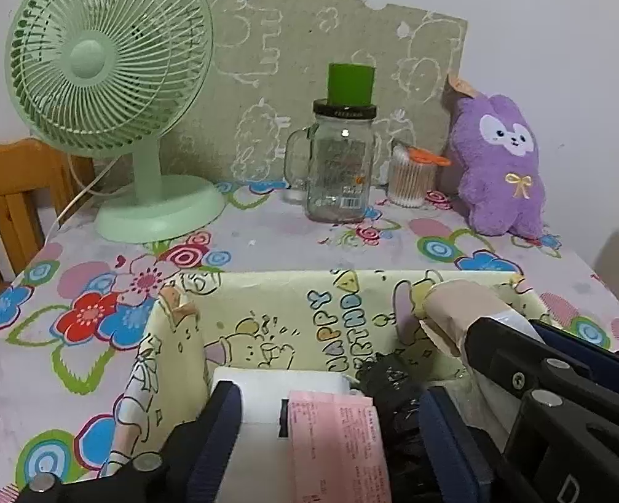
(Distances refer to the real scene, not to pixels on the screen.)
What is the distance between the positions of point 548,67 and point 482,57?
0.130m

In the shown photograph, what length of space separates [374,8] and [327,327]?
46.8cm

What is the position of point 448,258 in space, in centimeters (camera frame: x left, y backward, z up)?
(-15.3, -40.0, -0.6)

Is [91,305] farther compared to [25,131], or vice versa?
[25,131]

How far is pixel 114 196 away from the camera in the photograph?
1.520 ft

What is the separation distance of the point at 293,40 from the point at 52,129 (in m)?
0.333

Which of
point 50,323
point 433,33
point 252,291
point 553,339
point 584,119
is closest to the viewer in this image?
point 553,339

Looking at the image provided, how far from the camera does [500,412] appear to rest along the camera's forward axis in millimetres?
107

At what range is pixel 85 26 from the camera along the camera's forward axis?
0.795 feet

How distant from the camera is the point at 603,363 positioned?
9.3 centimetres

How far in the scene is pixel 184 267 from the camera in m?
0.364

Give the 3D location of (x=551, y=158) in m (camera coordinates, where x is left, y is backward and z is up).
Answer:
(-0.426, -0.564, 0.178)

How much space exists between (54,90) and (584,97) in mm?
762

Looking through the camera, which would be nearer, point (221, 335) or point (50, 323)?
point (221, 335)

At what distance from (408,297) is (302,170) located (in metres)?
0.396

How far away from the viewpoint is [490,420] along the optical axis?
4.56 inches

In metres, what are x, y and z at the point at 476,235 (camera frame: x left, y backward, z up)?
(-0.214, -0.457, 0.025)

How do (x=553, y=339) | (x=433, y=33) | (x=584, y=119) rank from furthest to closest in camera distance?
(x=584, y=119) → (x=433, y=33) → (x=553, y=339)

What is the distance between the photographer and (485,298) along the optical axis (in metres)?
0.147

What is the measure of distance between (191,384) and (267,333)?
4.7 cm

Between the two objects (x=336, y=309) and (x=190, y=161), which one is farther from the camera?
(x=190, y=161)

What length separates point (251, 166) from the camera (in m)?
0.562

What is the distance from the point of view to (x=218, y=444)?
0.302ft
